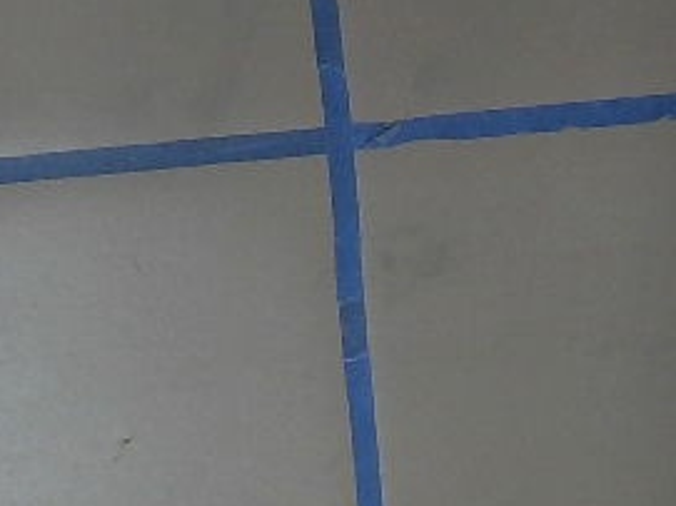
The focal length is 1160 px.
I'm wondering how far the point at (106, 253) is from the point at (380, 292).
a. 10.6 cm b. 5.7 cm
a. 10.6 cm

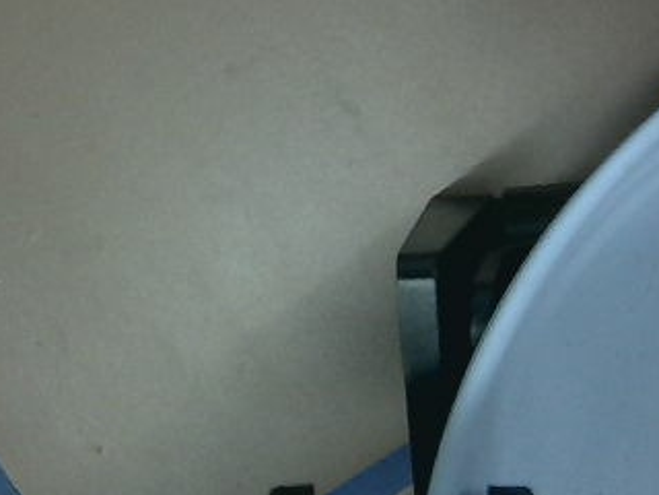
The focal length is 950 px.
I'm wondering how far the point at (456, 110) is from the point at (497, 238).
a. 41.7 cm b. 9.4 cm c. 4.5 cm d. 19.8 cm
c. 4.5 cm

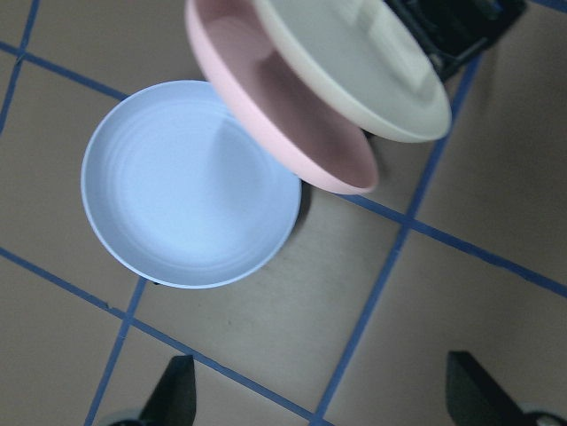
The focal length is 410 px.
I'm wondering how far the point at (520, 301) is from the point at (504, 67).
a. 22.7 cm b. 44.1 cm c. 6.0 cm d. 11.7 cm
a. 22.7 cm

